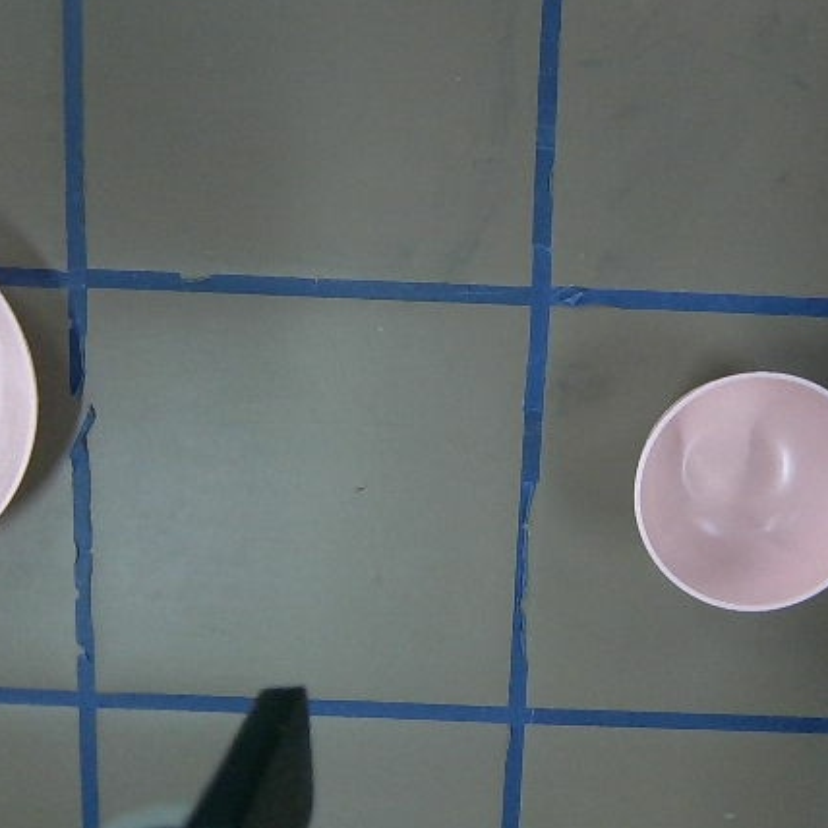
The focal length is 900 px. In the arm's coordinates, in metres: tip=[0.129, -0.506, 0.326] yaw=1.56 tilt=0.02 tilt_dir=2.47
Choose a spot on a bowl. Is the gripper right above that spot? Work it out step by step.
Bowl: at (759, 473)
Where the gripper would land: (529, 434)
Error right in the image ≈ 0.126 m
Error up in the image ≈ -0.025 m
Image right, in the arm's axes = (cos(yaw), sin(yaw)) = (cos(1.56), sin(1.56)) = (0.011, 1.000)
Image up, in the arm's axes = (-sin(yaw), cos(yaw)) = (-1.000, 0.011)
Move = error right × image right + error up × image up = 0.126 × (0.011, 1.000) + (-0.025) × (-1.000, 0.011) = (0.026, 0.126) m
Target = tip + move = (0.129, -0.506) + (0.026, 0.126) = (0.155, -0.380) m
Length of the move = √(0.026² + 0.126²) = 0.129 m
Lined up (within 0.02 m)? 0.129 ≥ 0.02, so no
